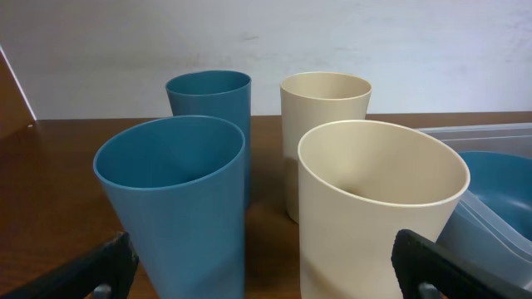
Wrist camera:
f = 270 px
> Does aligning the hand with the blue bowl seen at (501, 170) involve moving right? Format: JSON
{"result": true}
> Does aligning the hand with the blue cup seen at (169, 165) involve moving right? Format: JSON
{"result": false}
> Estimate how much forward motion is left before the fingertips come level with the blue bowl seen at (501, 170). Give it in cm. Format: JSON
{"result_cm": 20.9}
